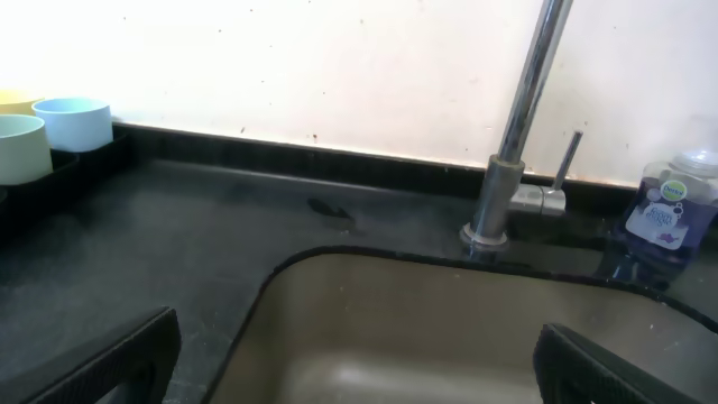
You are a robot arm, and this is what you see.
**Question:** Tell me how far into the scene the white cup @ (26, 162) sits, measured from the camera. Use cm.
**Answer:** 36.2 centimeters.

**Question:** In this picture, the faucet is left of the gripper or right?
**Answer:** Right.

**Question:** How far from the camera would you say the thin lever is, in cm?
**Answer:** 37.7 centimeters.

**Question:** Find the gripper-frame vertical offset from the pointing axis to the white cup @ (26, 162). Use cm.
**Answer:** 5.7 centimeters down.

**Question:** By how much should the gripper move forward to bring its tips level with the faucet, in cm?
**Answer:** 26.1 centimeters.

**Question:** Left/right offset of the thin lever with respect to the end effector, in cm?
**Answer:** 20.6 centimeters right.

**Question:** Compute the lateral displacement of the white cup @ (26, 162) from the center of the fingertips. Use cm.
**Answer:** 33.4 centimeters left.

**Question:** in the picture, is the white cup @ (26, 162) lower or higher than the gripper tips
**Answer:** Higher.

